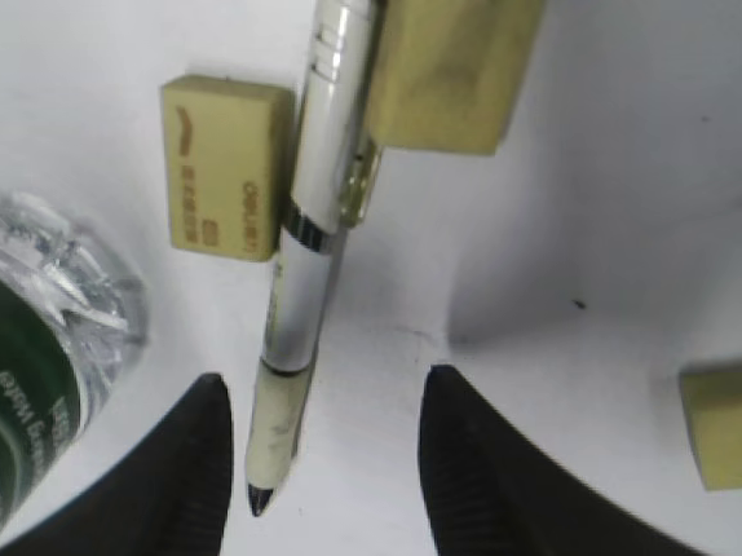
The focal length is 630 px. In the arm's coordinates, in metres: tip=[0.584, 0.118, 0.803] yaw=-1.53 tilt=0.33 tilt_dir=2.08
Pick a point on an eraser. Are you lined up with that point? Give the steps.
Eraser: pixel (228, 128)
Going straight down, the gripper lands at: (358, 339)
Offset right in the image ~ -0.023 m
Offset up in the image ~ 0.049 m
Image right, in the arm's axes = (cos(yaw), sin(yaw)) = (cos(-1.53), sin(-1.53)) = (0.041, -0.999)
Image up, in the arm's axes = (-sin(yaw), cos(yaw)) = (0.999, 0.041)
Move = offset right * image right + offset up * image up = -0.023 * (0.041, -0.999) + 0.049 * (0.999, 0.041) = (0.048, 0.025) m
New position = tip + move = (0.584, 0.118) + (0.048, 0.025) = (0.632, 0.143) m
Length of the move = sqrt(0.048**2 + 0.025**2) = 0.054 m
Lined up (within 0.02 m)? 0.054 >= 0.02, so no
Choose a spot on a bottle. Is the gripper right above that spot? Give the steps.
Bottle: pixel (32, 310)
Going straight down, the gripper lands at: (358, 339)
Offset right in the image ~ -0.058 m
Offset up in the image ~ 0.015 m
Image right, in the arm's axes = (cos(yaw), sin(yaw)) = (cos(-1.53), sin(-1.53)) = (0.041, -0.999)
Image up, in the arm's axes = (-sin(yaw), cos(yaw)) = (0.999, 0.041)
Move = offset right * image right + offset up * image up = -0.058 * (0.041, -0.999) + 0.015 * (0.999, 0.041) = (0.013, 0.059) m
New position = tip + move = (0.584, 0.118) + (0.013, 0.059) = (0.597, 0.177) m
Length of the move = sqrt(0.013**2 + 0.059**2) = 0.060 m
Lined up (within 0.02 m)? 0.060 >= 0.02, so no
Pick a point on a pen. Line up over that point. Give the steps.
Pen: pixel (345, 22)
Going straight down, the gripper lands at: (358, 339)
Offset right in the image ~ -0.002 m
Offset up in the image ~ 0.067 m
Image right, in the arm's axes = (cos(yaw), sin(yaw)) = (cos(-1.53), sin(-1.53)) = (0.041, -0.999)
Image up, in the arm's axes = (-sin(yaw), cos(yaw)) = (0.999, 0.041)
Move = offset right * image right + offset up * image up = -0.002 * (0.041, -0.999) + 0.067 * (0.999, 0.041) = (0.067, 0.005) m
New position = tip + move = (0.584, 0.118) + (0.067, 0.005) = (0.651, 0.123) m
Length of the move = sqrt(0.067**2 + 0.005**2) = 0.067 m
Already lined up (within 0.02 m)? 0.067 >= 0.02, so no
